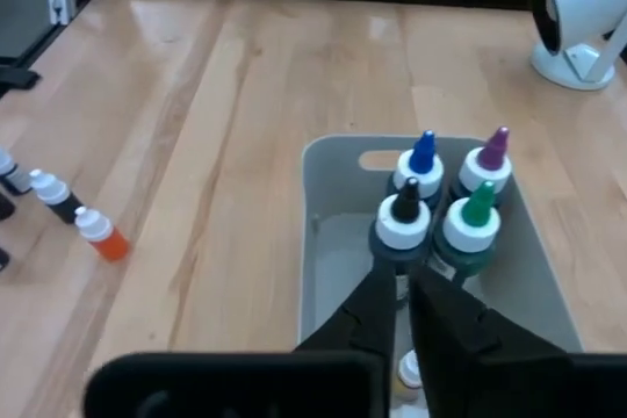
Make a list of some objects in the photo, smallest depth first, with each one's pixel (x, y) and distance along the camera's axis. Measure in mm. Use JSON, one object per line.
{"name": "bottle with black cap", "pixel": [398, 232], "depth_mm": 192}
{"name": "bottle with green cap", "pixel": [462, 245], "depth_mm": 200}
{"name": "bottle with purple cap", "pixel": [422, 163], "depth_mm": 207}
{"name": "bottle with purple cap", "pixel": [490, 161], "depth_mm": 213}
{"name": "small orange bottle", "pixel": [94, 226], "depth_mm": 251}
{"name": "bottle with black cap", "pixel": [51, 191], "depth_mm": 268}
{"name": "gray plastic bin", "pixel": [341, 197], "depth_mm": 298}

